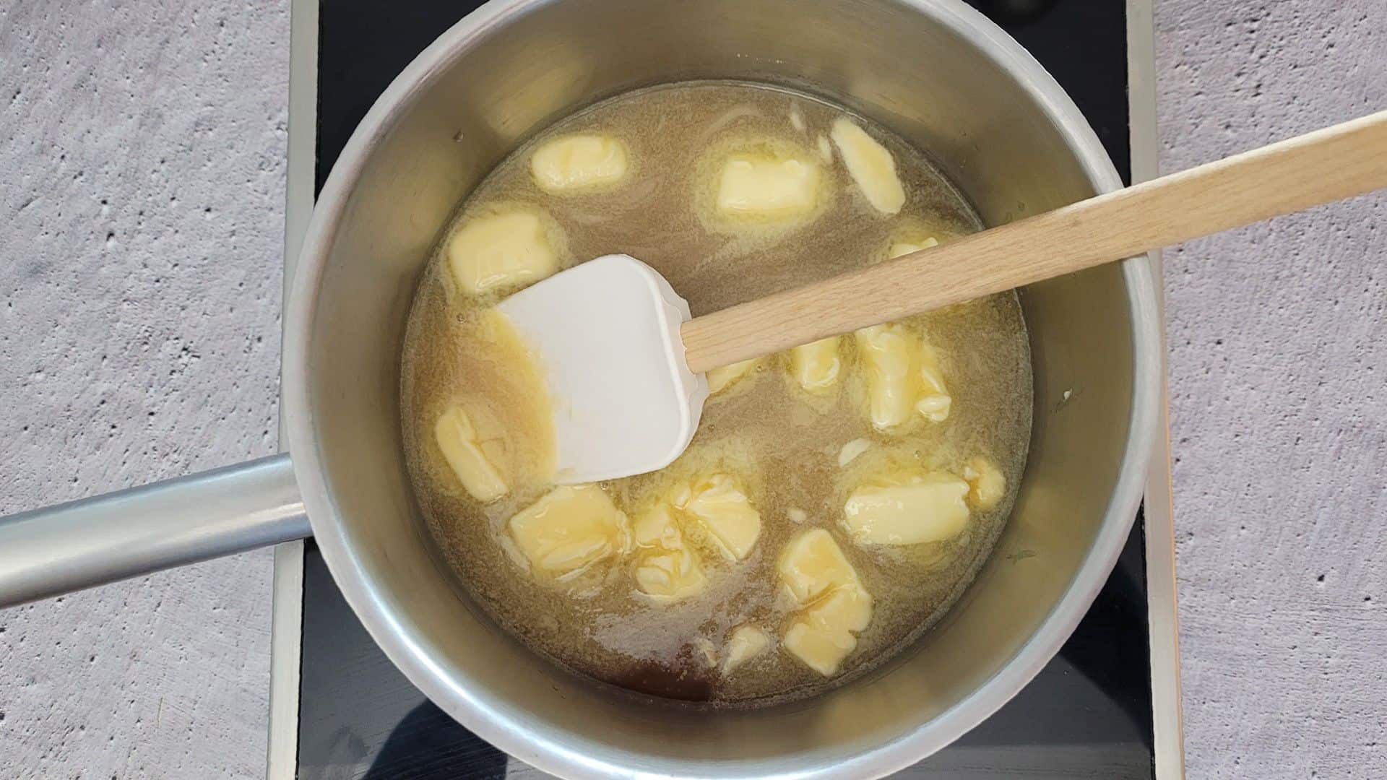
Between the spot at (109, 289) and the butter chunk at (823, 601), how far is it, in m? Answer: 0.29 m.
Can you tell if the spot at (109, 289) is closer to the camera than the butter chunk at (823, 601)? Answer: No.
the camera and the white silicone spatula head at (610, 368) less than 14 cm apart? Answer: No.
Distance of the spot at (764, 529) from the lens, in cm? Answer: 33 cm.
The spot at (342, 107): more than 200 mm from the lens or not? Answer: Yes.
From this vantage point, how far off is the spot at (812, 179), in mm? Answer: 342 mm.
